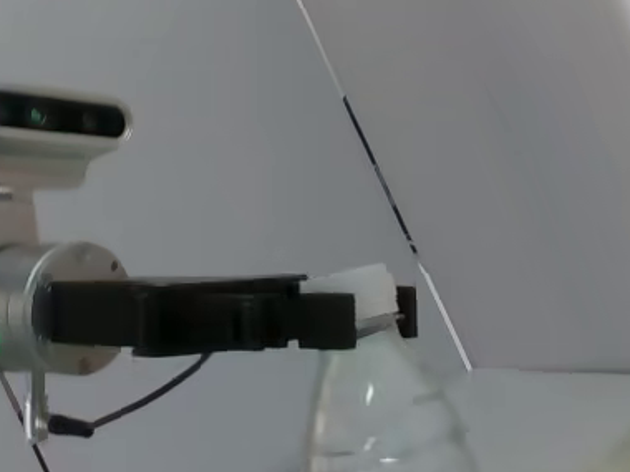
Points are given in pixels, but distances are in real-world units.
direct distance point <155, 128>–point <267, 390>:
10.6 inches.
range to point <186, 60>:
36.9 inches.
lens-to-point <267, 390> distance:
37.8 inches.
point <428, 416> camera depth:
15.5 inches.
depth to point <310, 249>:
38.5 inches.
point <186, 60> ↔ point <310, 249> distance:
8.6 inches.
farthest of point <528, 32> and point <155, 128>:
Point <155, 128>.
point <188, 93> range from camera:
36.9 inches.
